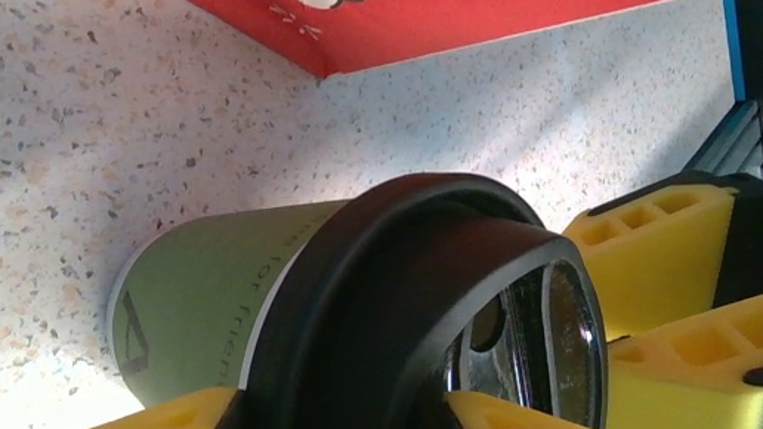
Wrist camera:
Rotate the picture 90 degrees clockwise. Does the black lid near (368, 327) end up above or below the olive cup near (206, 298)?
Below
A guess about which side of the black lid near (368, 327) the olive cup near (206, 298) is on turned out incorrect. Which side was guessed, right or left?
Right
